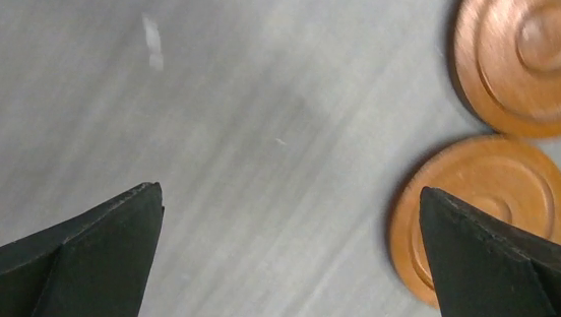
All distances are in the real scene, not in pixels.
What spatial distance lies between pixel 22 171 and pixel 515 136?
0.262 meters

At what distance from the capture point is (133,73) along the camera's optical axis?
21.6 cm

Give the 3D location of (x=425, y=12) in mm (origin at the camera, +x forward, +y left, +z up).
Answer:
(222, -75, 76)

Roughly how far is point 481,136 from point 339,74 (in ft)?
0.294

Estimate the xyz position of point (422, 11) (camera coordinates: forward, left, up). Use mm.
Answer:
(222, -74, 76)

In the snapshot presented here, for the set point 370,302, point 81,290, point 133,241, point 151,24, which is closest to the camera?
point 81,290

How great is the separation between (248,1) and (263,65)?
0.032 meters

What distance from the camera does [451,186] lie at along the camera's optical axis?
240 mm

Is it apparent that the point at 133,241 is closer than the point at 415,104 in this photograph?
Yes

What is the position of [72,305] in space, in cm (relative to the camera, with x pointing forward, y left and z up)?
(9.4, 4.3, -3.1)

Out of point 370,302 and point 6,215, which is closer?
point 6,215

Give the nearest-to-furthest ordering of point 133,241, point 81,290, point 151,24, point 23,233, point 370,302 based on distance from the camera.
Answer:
point 81,290 → point 133,241 → point 151,24 → point 23,233 → point 370,302

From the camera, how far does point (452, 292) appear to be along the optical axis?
0.117 meters

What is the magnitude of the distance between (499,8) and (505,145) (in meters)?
0.073

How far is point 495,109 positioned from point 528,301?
0.571ft

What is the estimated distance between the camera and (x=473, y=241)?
0.103 meters

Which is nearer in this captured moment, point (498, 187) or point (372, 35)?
point (372, 35)

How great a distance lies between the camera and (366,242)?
0.835 ft

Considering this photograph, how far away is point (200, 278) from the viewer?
25.0cm

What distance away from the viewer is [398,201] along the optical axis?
0.240m

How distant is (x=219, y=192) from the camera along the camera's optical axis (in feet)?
0.777

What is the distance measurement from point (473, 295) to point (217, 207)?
0.516 feet

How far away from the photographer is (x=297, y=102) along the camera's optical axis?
0.228 m
